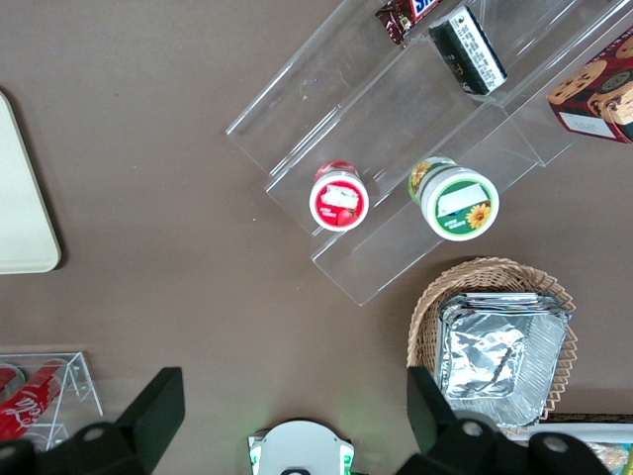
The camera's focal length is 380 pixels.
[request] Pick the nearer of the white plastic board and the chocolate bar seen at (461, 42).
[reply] the chocolate bar
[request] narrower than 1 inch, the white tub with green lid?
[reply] no
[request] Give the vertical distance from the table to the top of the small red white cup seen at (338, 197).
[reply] 6.7 inches
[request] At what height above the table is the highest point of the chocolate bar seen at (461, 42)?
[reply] 5.7 inches
